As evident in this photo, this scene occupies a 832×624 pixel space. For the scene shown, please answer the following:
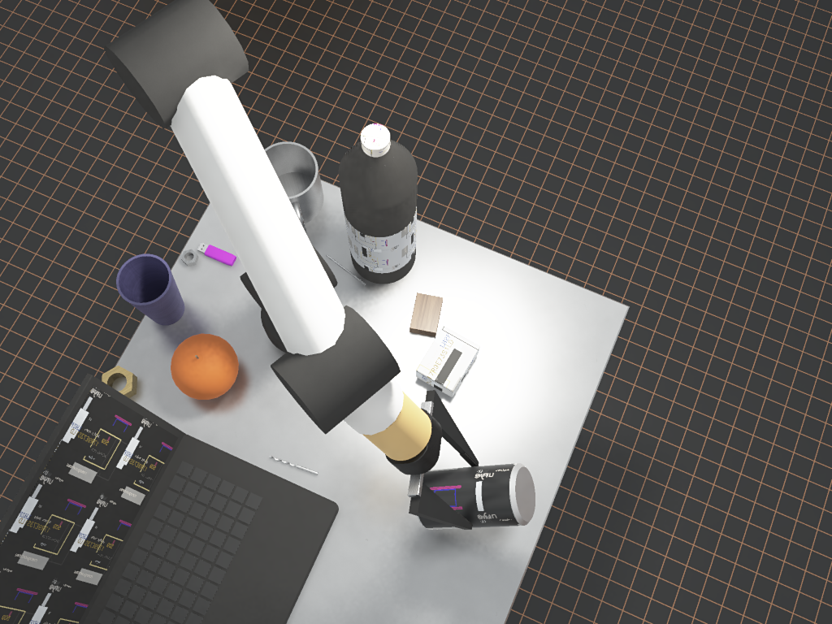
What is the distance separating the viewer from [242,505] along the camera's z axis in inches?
42.71

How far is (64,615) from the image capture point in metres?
1.006

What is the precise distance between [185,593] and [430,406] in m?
0.396

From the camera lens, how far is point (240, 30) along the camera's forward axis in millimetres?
2092

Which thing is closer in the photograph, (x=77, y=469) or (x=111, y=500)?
(x=77, y=469)

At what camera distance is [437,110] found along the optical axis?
2.026m

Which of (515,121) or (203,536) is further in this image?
(515,121)

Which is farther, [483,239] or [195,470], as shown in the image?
[483,239]

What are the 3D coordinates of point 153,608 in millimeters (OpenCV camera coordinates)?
(-309, 348, 1045)

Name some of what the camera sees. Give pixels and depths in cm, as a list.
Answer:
- nut (188, 253): 119.9 cm
- plug (217, 253): 119.6 cm

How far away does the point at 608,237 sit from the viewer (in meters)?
1.927

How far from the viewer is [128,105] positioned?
2.024 metres

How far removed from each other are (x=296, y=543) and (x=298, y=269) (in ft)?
1.527

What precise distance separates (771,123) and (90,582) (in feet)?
5.625

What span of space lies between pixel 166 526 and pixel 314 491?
181mm

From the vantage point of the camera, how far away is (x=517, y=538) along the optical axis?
3.564 ft

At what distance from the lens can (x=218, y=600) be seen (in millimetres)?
1049

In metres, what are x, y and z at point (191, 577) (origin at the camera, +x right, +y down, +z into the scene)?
(-0.267, 0.315, 1.056)
